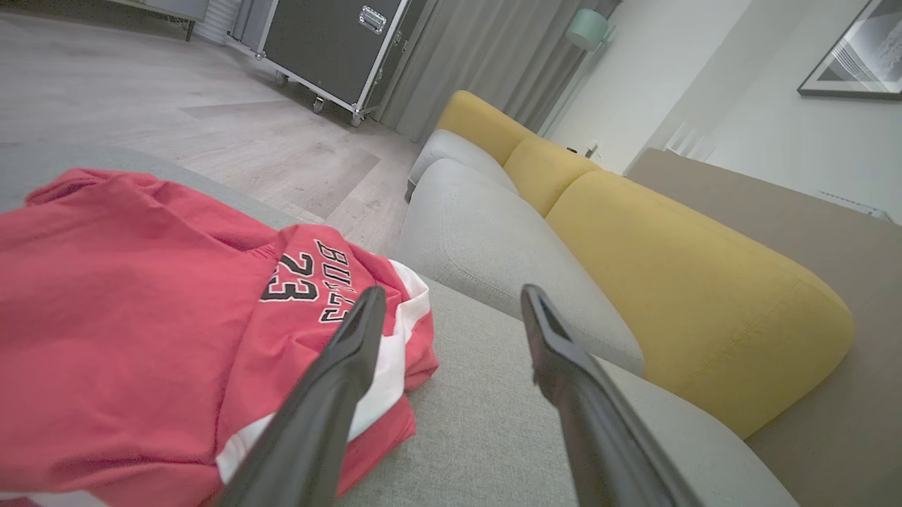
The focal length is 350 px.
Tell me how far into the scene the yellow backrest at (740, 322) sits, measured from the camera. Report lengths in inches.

26.9 inches

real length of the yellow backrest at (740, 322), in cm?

109.6 centimeters

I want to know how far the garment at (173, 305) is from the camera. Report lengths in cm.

15.7 centimeters

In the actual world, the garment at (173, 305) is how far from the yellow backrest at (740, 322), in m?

0.893 meters

